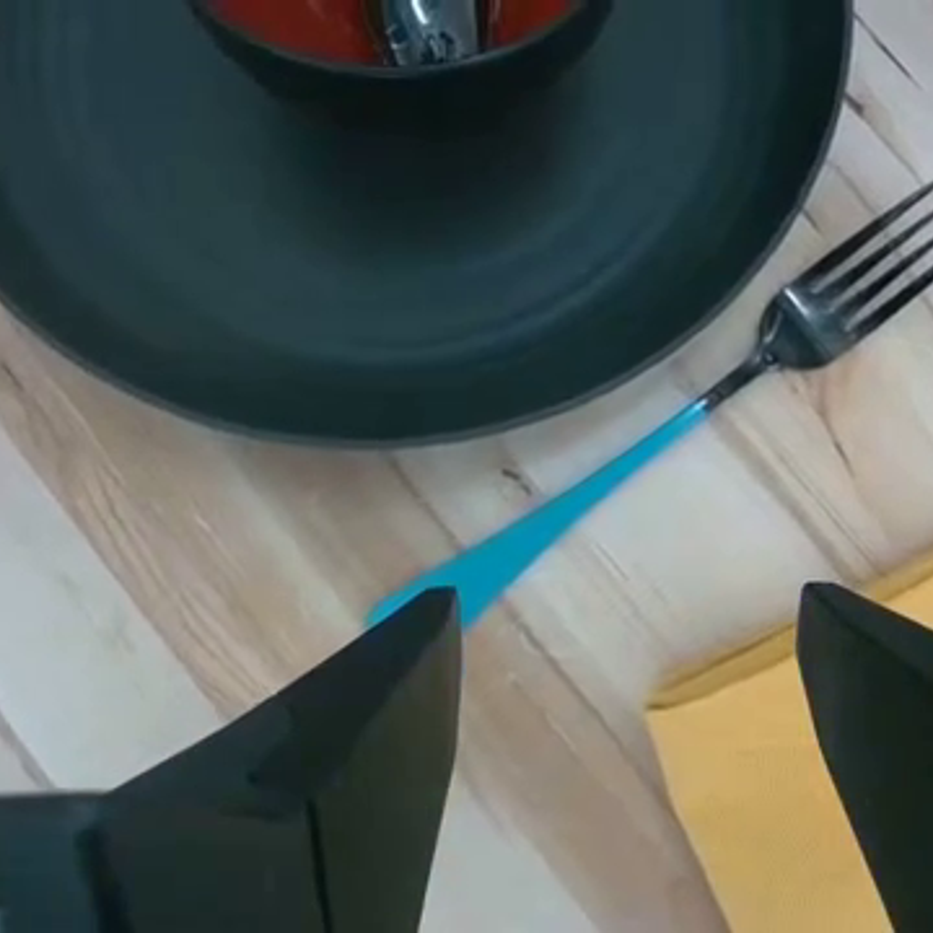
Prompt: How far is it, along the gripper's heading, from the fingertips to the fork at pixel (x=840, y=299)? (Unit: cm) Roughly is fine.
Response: 15

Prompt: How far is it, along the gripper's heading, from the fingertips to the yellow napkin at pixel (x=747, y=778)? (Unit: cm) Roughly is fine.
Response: 8

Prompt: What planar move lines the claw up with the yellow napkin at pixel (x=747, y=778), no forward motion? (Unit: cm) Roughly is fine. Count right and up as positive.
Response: (4, -9)

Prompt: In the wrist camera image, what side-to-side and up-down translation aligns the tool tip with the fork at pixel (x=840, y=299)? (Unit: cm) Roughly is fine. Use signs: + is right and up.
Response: (7, 2)

